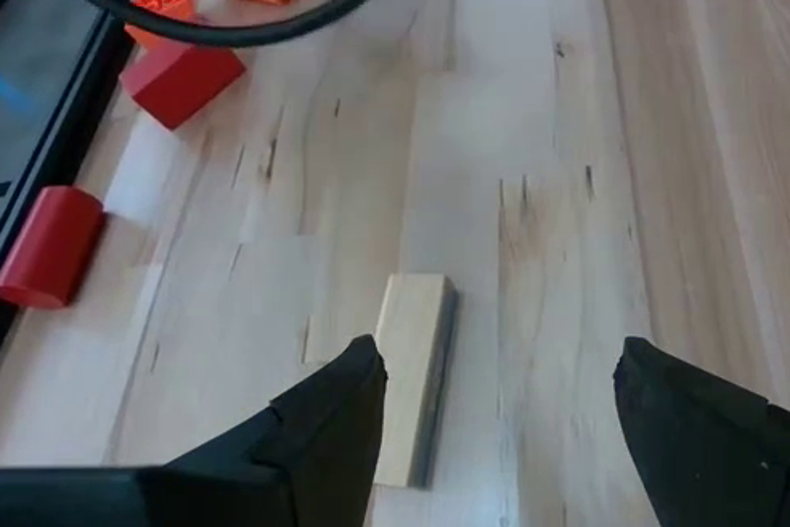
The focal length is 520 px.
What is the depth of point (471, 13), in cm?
27.8
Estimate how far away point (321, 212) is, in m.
0.248
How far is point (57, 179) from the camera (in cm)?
31.4
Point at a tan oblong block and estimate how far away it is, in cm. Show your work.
Pixel: (415, 379)
Endpoints: (392, 485), (422, 274)
Apparent size = sqrt((422 - 392)^2 + (485 - 274)^2) = 213 px
Actual size: about 7.5 cm
Depth = focal length * actual size / apparent size = 520 * 7.5 / 213 = 18.3 cm
